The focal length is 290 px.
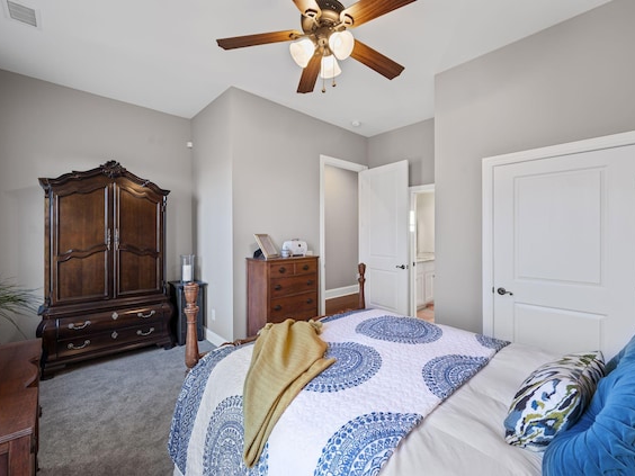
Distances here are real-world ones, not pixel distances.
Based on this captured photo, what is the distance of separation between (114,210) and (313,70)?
2524 millimetres

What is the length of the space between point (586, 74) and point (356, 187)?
3.95m

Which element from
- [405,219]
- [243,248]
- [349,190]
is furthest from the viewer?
[349,190]

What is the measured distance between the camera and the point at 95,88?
3.34 metres

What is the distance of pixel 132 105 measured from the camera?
12.2 feet

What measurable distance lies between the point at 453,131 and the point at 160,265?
11.3 feet

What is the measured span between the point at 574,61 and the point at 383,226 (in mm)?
2585

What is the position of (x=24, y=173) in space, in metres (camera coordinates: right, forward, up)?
(-3.03, 3.13, 0.66)

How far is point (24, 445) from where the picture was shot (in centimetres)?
98

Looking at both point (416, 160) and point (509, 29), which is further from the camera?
point (416, 160)

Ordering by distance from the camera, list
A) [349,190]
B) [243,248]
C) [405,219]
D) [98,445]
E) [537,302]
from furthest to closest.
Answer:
[349,190]
[405,219]
[243,248]
[537,302]
[98,445]

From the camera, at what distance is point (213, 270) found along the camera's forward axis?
361 centimetres

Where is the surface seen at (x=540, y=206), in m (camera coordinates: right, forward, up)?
(1.77, 2.28, 0.25)

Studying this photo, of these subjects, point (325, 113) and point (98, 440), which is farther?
point (325, 113)

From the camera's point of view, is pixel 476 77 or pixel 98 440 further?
pixel 476 77

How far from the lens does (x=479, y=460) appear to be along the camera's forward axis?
0.82m

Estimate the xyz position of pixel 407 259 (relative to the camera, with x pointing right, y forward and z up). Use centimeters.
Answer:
(122, 394, -29)

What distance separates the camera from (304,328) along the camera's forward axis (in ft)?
5.61

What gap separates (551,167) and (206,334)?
397 centimetres

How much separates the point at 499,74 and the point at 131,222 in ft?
12.7

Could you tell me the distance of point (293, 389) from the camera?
115 cm

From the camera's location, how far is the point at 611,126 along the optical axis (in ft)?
6.51

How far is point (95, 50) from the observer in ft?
8.71
